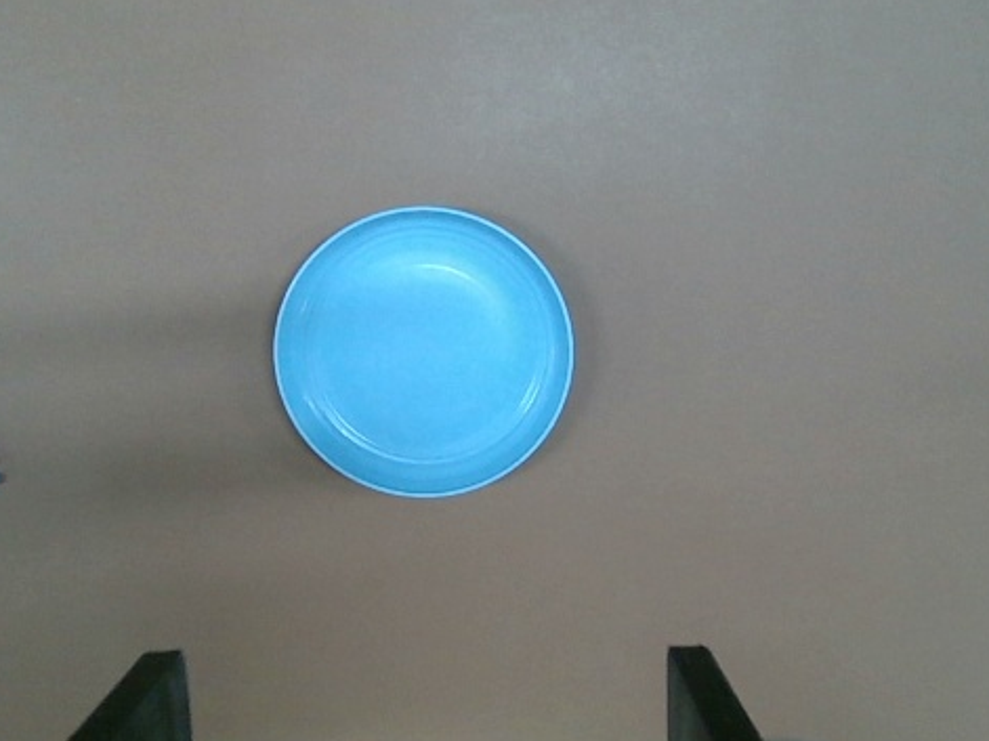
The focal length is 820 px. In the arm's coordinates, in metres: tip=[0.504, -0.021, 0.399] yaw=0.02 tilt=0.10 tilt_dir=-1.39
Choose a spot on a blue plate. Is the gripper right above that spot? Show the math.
Blue plate: pixel (425, 328)
Going straight down, the gripper lands at: (451, 326)
Error right in the image ≈ -0.018 m
Error up in the image ≈ -0.001 m
Image right, in the arm's axes = (cos(yaw), sin(yaw)) = (cos(0.02), sin(0.02)) = (1.000, 0.020)
Image up, in the arm's axes = (-sin(yaw), cos(yaw)) = (-0.020, 1.000)
Move = error right × image right + error up × image up = -0.018 × (1.000, 0.020) + (-0.001) × (-0.020, 1.000) = (-0.018, -0.001) m
Goal = tip + move = (0.504, -0.021) + (-0.018, -0.001) = (0.486, -0.022) m
Distance to move = √((-0.018)² + (-0.001)²) = 0.018 m
Lined up (within 0.02 m)? 0.018 < 0.02, so yes
